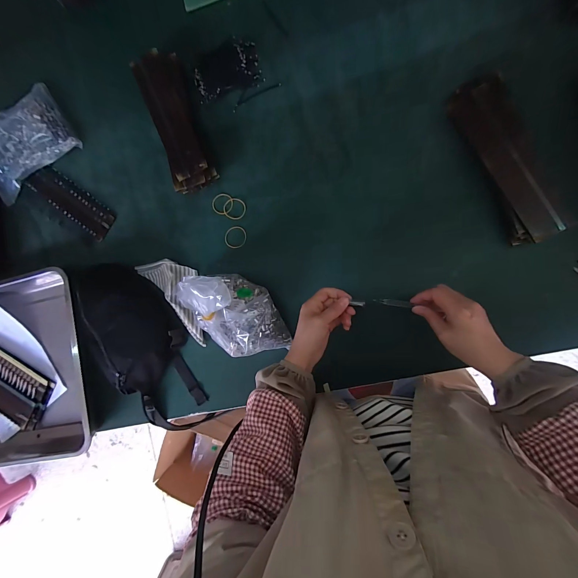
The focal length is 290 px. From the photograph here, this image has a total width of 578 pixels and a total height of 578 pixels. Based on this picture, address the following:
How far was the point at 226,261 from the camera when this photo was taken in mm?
579

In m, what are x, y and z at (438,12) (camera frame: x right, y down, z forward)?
(0.269, -0.497, 0.513)

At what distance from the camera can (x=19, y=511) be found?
1.457m

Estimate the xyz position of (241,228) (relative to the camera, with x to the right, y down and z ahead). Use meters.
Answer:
(-0.096, -0.124, 0.581)

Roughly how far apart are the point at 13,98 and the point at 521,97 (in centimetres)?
104.2

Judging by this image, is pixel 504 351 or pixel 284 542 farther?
pixel 504 351

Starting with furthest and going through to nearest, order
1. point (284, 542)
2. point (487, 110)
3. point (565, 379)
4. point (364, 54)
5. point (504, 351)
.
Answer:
point (364, 54)
point (487, 110)
point (504, 351)
point (565, 379)
point (284, 542)

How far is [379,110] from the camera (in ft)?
1.731

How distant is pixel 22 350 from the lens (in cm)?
65.1

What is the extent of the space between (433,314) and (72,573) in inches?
93.09

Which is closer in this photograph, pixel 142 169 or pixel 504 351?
pixel 504 351

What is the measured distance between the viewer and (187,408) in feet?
1.921

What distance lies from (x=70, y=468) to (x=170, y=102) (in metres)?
1.769

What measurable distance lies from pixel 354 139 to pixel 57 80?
669 mm

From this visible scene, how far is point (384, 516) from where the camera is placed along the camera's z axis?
21.1 cm

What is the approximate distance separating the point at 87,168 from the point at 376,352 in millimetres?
727

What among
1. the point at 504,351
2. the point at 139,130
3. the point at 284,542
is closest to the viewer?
the point at 284,542

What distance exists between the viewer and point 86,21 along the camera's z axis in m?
0.616

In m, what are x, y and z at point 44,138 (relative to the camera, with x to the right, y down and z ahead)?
(-0.549, -0.339, 0.640)

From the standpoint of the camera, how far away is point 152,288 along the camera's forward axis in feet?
1.977

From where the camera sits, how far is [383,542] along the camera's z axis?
0.635ft

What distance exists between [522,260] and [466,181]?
16.0 cm
